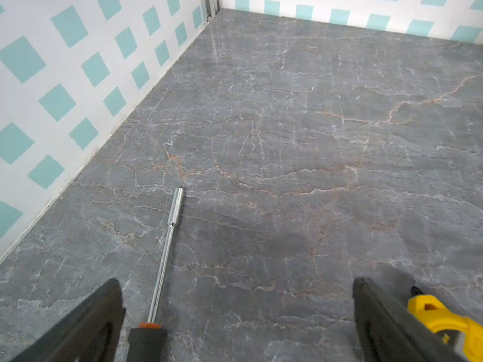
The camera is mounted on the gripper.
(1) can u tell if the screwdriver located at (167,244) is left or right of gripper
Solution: left
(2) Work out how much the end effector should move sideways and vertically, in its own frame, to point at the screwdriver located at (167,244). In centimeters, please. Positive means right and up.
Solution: [-5.5, -5.4]
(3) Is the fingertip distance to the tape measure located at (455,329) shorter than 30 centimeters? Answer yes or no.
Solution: Yes.
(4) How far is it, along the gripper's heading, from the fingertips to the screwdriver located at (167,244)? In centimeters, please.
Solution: 7.9
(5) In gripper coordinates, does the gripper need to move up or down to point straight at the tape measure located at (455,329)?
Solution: down
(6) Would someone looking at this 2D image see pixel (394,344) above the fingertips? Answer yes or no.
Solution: No.
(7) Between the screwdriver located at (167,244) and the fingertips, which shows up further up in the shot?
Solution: The screwdriver located at (167,244).
